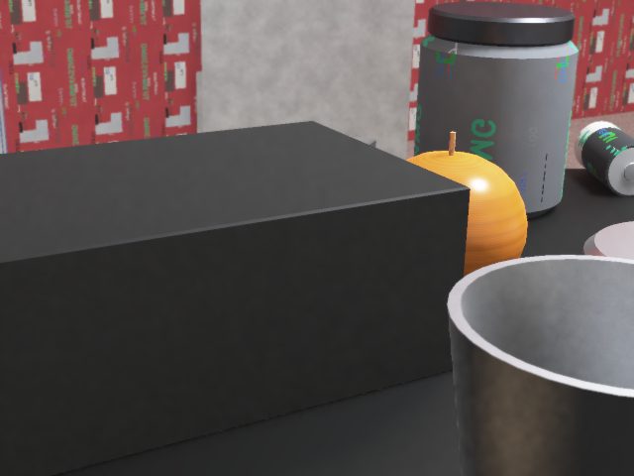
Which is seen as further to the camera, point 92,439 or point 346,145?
point 346,145

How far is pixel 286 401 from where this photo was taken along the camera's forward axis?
0.342 m

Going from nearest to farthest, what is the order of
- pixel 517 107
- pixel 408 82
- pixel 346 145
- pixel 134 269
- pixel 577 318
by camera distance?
pixel 577 318, pixel 134 269, pixel 346 145, pixel 517 107, pixel 408 82

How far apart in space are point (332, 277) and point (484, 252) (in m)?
0.098

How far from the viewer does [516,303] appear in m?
0.260

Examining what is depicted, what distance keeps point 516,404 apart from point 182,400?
14.3 centimetres

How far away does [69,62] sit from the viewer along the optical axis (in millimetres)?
3386

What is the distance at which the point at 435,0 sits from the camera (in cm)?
409.8

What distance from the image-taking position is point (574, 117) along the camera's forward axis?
4.726 m

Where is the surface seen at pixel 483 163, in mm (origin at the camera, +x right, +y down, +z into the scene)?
(72, -32, 424)

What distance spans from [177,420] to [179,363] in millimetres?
21

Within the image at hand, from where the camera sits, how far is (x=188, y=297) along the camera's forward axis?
30.9 cm

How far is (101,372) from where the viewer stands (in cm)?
30.2

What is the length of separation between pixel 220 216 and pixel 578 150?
0.385 m

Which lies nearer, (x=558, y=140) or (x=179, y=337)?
(x=179, y=337)

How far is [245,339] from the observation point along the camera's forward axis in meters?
0.325

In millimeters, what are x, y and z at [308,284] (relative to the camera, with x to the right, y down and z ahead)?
(-3, 15, 331)
